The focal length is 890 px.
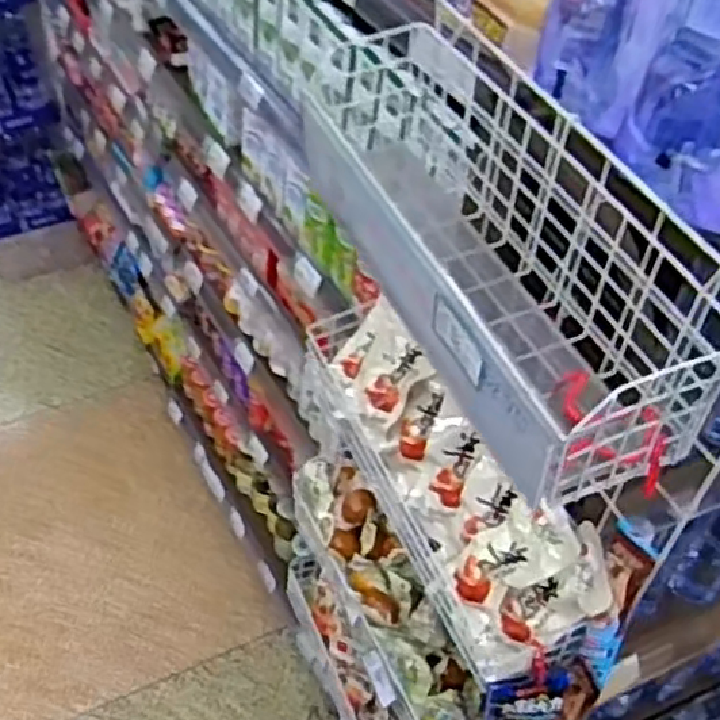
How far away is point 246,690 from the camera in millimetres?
1687

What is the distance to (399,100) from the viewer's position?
908mm

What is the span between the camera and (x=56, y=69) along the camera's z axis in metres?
2.263

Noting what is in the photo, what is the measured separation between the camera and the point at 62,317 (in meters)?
2.358

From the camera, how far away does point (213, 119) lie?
1.383 m

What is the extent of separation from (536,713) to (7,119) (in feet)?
7.261

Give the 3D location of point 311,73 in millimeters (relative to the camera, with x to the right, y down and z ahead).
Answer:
(-60, -330, 1088)

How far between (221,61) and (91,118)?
3.087 ft

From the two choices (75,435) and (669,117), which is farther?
(75,435)

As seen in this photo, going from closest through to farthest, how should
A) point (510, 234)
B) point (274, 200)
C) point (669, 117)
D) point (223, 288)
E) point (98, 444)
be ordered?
point (669, 117) < point (510, 234) < point (274, 200) < point (223, 288) < point (98, 444)

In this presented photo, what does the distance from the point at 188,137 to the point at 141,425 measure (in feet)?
2.656

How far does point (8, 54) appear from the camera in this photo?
2.302 metres

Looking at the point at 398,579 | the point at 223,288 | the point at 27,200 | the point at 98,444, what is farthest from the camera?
the point at 27,200

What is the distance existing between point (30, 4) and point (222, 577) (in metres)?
1.481

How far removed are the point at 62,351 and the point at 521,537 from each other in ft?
5.872

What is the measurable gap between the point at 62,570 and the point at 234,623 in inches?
15.65

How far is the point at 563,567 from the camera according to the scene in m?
0.703

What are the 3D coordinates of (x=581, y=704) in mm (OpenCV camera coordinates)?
(183, 287, 732)

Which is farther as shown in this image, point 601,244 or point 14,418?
point 14,418

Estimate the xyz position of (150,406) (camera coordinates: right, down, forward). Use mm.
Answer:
(-518, 117, 2163)

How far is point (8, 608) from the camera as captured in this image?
1766 millimetres

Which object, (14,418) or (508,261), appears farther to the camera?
(14,418)

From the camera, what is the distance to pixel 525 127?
25.83 inches
